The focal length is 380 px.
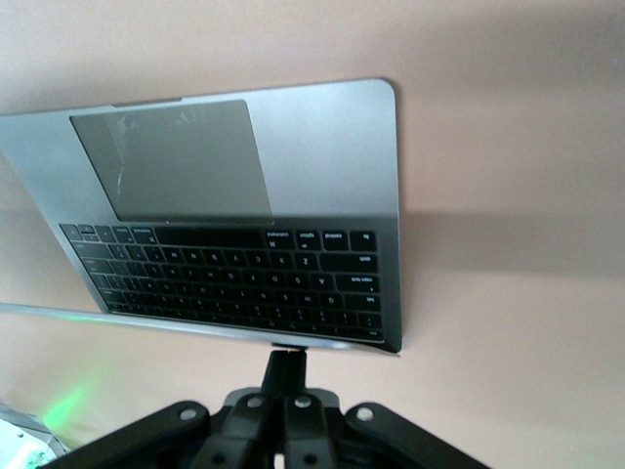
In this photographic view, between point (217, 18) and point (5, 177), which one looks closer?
point (217, 18)

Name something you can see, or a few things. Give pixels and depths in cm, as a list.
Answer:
- keyboard [234,273]: 29.9 cm

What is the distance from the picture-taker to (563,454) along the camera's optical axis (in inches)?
12.93

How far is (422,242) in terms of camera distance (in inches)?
9.77

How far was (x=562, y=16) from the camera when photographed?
6.55 inches

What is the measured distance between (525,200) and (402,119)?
85 mm

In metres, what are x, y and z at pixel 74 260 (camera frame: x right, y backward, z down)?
(-0.224, -0.349, 0.023)

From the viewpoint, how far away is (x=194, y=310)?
340 millimetres

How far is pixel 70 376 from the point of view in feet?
1.68

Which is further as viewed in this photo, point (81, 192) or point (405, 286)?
point (81, 192)

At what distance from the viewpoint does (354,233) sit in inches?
9.80

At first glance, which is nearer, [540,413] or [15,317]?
[540,413]

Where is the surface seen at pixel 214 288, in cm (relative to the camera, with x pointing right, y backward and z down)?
(-8.4, -31.6, 4.4)

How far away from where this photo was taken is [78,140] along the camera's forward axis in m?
0.27

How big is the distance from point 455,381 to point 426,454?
0.25 m

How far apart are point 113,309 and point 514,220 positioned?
36.4 cm

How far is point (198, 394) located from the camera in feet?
1.44

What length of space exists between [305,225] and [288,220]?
1.2cm
